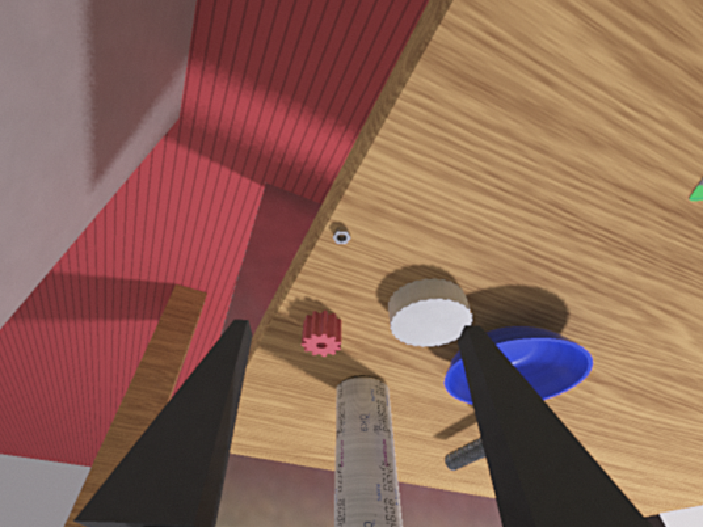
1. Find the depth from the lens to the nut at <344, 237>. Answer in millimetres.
222 millimetres.
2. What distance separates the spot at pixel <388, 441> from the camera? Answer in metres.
0.310 metres.
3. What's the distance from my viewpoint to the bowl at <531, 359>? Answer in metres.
0.319 metres.
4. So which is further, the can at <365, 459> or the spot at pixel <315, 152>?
The spot at pixel <315, 152>.
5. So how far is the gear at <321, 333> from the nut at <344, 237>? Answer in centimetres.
8.1 centimetres.
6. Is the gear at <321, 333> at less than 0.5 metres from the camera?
Yes.
